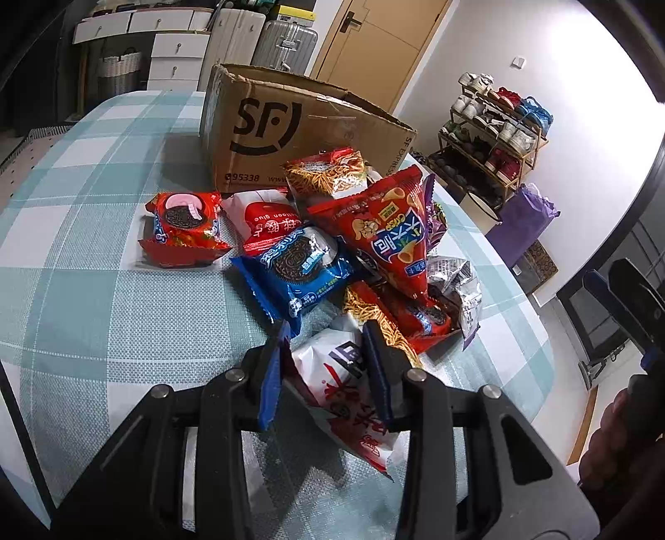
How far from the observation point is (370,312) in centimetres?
14.2

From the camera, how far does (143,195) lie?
17.7 cm

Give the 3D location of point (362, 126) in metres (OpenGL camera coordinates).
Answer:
(0.033, 0.122, -0.205)

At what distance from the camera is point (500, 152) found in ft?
3.811

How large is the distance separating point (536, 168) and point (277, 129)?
1773mm

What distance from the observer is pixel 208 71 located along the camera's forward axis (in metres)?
1.072

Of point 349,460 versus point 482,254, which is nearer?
point 349,460

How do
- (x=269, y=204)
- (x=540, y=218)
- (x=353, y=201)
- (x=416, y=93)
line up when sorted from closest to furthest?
1. (x=353, y=201)
2. (x=269, y=204)
3. (x=540, y=218)
4. (x=416, y=93)

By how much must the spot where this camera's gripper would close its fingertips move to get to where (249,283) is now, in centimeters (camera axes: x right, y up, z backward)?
(-4.5, 2.2, -1.9)

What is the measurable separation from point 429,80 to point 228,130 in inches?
98.08

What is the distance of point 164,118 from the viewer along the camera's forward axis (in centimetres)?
28.3

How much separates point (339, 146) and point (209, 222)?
0.433ft

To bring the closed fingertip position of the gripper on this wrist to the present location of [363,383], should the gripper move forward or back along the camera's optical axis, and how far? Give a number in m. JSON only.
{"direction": "back", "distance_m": 0.034}

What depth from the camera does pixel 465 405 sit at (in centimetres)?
6.4

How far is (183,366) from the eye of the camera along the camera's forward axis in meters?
0.112

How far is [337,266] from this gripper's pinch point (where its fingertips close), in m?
0.045

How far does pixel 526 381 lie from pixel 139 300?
0.366 metres

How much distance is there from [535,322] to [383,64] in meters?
2.370

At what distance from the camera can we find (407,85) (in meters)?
1.965

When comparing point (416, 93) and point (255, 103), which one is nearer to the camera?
point (255, 103)

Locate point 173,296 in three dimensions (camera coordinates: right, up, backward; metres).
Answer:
(-0.092, -0.021, -0.136)

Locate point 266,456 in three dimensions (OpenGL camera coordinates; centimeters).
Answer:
(-2.9, -9.5, -9.7)

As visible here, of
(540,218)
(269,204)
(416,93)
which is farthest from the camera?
(416,93)

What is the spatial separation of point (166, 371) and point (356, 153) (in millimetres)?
217

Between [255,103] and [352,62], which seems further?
[352,62]

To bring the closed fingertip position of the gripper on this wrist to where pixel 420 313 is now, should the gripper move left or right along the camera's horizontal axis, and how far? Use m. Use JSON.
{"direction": "right", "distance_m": 0.064}

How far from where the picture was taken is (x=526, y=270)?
1201 millimetres
